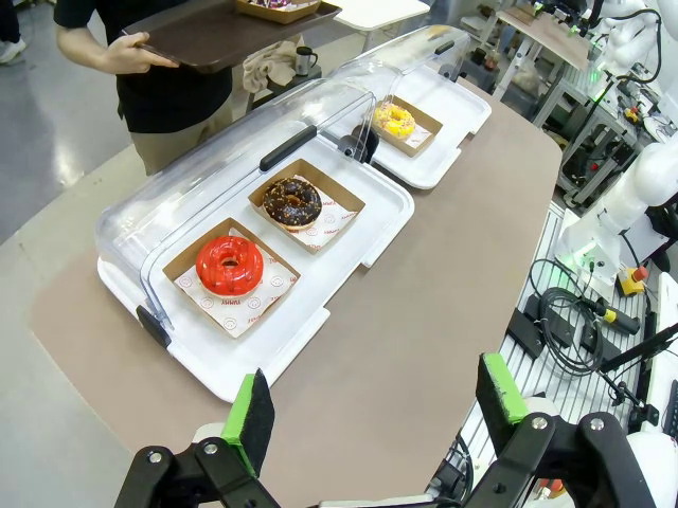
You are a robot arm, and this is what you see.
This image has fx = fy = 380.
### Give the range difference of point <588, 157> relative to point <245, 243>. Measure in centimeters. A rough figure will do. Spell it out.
One hundred seventy centimetres.

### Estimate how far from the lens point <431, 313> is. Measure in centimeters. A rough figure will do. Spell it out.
Fifty-eight centimetres.

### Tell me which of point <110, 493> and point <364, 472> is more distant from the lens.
Point <110, 493>.

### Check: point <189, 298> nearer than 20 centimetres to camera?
No.

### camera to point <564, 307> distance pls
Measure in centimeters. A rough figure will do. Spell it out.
Eighty-four centimetres.

